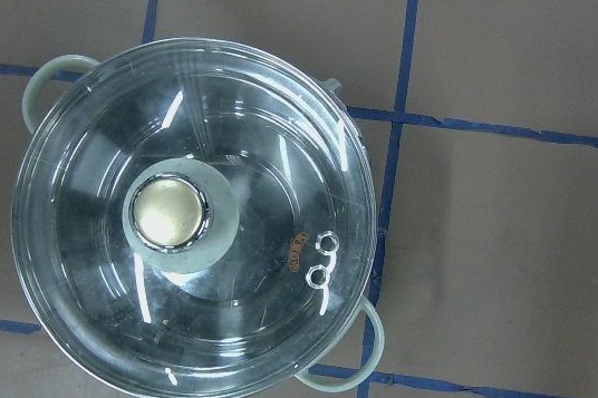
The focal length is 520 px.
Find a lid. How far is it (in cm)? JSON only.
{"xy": [194, 201], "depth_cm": 28.2}
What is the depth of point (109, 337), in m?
0.36
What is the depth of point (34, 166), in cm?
34.9
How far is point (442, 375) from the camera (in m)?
0.46
